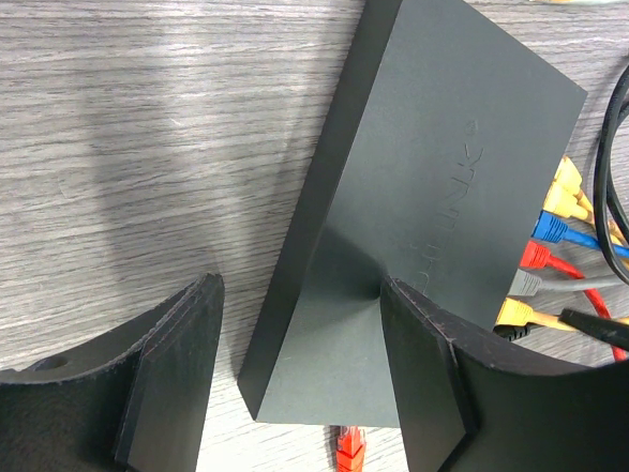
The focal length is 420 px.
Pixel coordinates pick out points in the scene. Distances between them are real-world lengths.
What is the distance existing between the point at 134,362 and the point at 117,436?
0.041ft

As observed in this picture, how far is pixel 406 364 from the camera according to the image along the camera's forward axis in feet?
0.368

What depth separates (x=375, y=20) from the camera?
139 millimetres

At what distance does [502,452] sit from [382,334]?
0.312 feet

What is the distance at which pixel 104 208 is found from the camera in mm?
130

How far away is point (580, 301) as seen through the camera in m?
0.252

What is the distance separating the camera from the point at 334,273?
14.3cm

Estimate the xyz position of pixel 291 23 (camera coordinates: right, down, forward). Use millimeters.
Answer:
(-8, -72, 141)

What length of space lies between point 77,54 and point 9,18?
0.056 feet

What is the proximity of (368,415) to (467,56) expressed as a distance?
0.454ft

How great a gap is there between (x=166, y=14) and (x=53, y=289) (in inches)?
3.61

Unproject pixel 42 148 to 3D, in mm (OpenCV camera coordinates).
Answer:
(-79, -25, 120)

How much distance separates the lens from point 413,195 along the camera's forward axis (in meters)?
0.148

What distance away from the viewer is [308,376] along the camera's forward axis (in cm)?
14.9

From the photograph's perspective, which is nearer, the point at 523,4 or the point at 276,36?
the point at 276,36

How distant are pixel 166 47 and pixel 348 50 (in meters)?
0.063

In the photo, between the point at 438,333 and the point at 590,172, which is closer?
the point at 438,333

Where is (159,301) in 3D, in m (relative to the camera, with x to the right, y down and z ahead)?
(-0.054, 0.023, 0.145)

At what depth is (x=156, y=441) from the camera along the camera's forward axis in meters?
0.085

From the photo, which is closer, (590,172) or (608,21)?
(608,21)

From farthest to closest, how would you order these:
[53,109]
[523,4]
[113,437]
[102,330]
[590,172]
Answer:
[590,172], [523,4], [102,330], [53,109], [113,437]

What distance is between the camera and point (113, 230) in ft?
0.437

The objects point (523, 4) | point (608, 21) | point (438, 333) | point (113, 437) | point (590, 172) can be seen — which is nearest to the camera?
point (113, 437)
